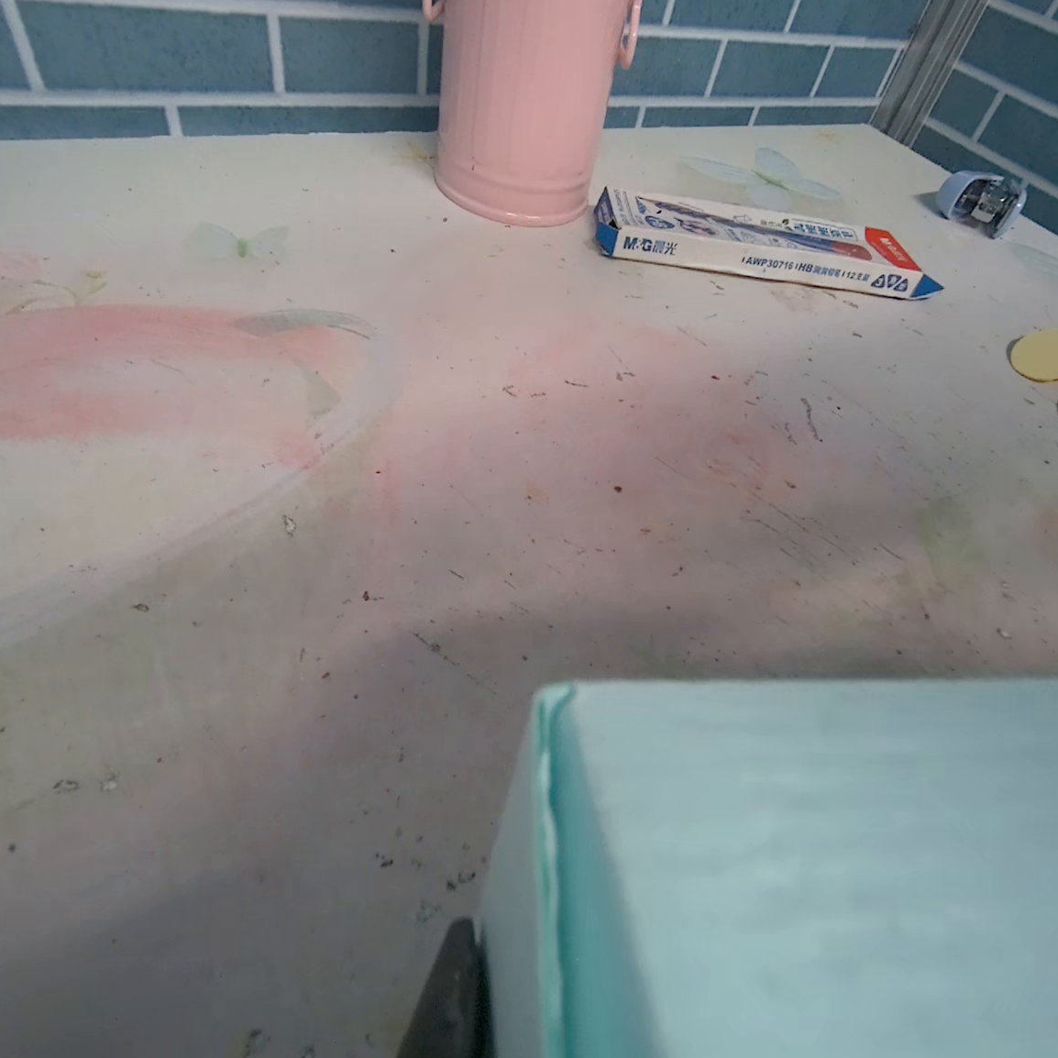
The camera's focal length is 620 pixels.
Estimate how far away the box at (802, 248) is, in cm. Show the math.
Actual span ≈ 19.3 cm
Edge pixels: (596, 219), (919, 266)
Span in pixels = √((919 - 596)² + (266 - 219)²) = 326 px
Distance from the camera = focal length · actual span / span in pixels = 620 · 19.3 / 326 = 36.7 cm
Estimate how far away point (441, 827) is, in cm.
15.3
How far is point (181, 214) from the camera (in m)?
0.301
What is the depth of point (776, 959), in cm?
4.9
